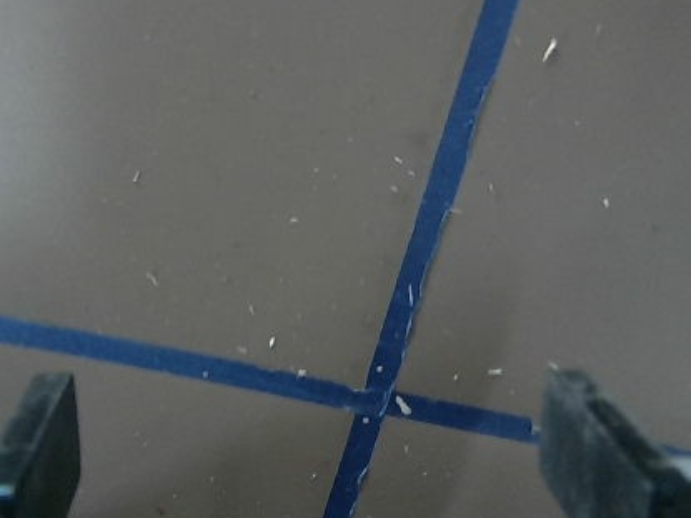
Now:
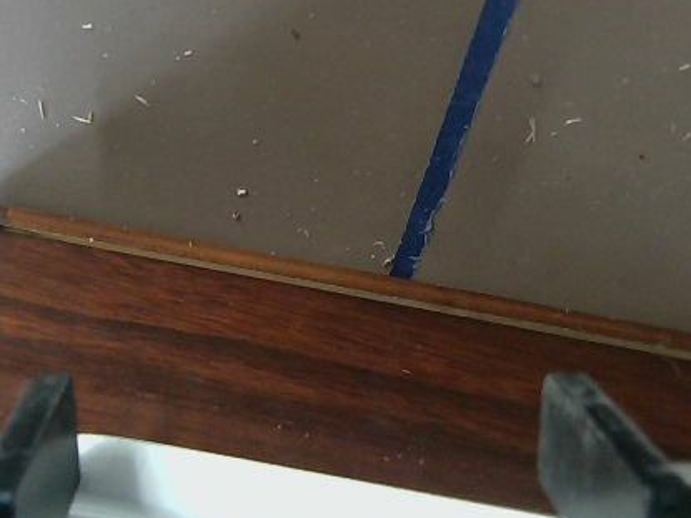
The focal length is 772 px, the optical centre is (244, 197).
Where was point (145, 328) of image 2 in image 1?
out of view
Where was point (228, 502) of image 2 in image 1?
out of view
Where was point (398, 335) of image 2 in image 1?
out of view
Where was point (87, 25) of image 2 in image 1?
out of view
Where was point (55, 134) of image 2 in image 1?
out of view
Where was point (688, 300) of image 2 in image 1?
out of view
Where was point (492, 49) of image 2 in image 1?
out of view
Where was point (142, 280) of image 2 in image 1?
out of view
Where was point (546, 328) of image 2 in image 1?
out of view
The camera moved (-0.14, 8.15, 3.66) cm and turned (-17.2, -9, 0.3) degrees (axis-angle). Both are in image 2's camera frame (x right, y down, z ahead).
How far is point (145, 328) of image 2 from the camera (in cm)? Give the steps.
Same point in image 1: out of view, so can't triangulate
Estimated depth ≈ 27.9 cm
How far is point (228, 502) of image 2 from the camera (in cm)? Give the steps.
Same point in image 1: out of view, so can't triangulate
Estimated depth ≈ 16.9 cm
